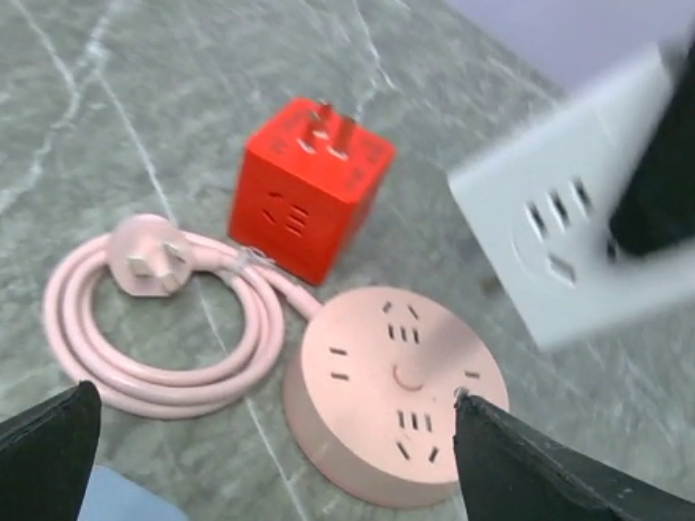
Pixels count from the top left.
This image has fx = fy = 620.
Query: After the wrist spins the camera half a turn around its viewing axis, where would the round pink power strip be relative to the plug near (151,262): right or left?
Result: Left
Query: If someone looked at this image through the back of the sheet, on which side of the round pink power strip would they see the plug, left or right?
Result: Right
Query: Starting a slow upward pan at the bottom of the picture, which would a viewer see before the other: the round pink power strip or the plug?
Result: The round pink power strip
